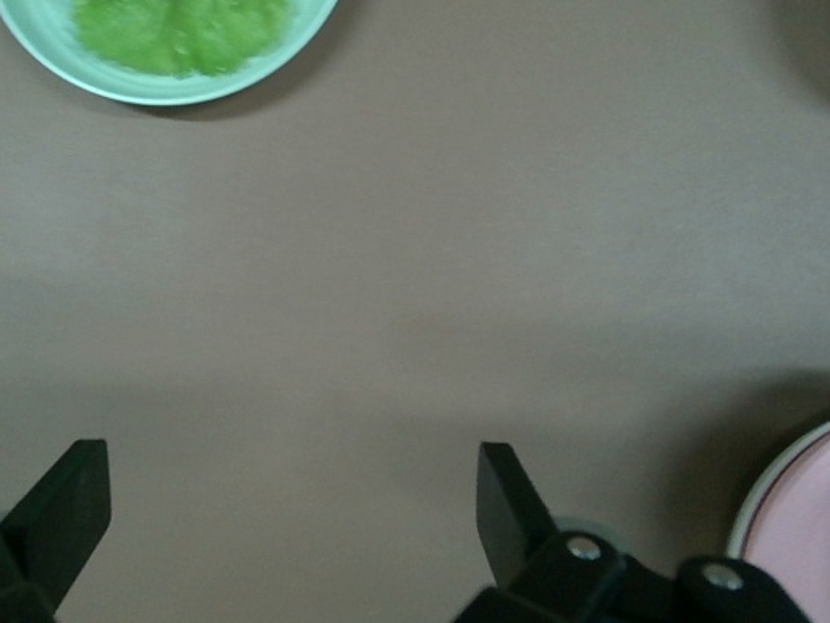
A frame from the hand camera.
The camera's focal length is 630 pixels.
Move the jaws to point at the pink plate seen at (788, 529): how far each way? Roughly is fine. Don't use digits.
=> right two hundred twenty-one millimetres; down eighty-one millimetres
